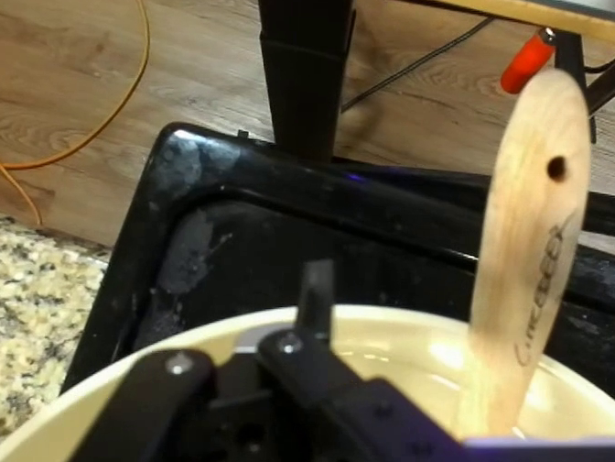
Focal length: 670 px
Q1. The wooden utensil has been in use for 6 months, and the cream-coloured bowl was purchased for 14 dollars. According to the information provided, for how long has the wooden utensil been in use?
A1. 6 months

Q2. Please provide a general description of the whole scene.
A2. A black gripper is positioned above a cream-coloured bowl, from which a wooden utensil with a hole in its handle extends. A black tray-like surface lies behind the bowl, with a speckled countertop to the left. Beyond these are a wood-patterned floor, an orange cable and a red-handled object.

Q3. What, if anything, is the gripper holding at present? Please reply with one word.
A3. Nothing

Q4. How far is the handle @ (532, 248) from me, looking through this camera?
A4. 0.15m or so.

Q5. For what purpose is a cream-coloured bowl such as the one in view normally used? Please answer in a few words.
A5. Holding or mixing food

